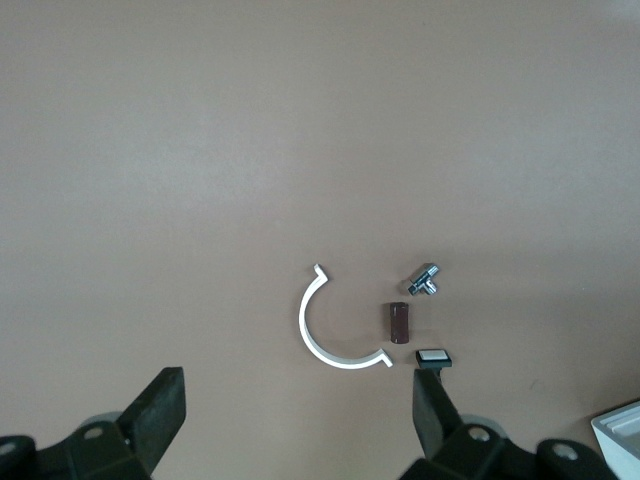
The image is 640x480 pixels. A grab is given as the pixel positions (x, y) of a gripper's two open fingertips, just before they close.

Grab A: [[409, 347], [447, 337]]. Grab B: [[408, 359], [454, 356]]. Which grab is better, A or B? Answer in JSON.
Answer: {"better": "B", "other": "misses"}

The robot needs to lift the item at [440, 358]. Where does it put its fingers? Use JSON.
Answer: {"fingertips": [[430, 343], [432, 370]]}

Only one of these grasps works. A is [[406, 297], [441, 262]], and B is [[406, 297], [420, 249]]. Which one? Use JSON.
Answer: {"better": "A", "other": "slips"}

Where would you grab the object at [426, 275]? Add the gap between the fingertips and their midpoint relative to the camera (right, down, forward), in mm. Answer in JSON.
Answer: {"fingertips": [[413, 268], [437, 295]], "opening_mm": 59, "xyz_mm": [163, 60, 618]}

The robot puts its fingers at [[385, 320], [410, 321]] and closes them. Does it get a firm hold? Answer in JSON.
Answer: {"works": true}

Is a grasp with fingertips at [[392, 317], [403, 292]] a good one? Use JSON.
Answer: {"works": false, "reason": "finger_hits_object"}

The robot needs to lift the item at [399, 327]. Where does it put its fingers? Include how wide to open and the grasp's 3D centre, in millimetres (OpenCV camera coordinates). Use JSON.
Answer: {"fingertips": [[383, 321], [411, 321]], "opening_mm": 44, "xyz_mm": [120, 124, 625]}

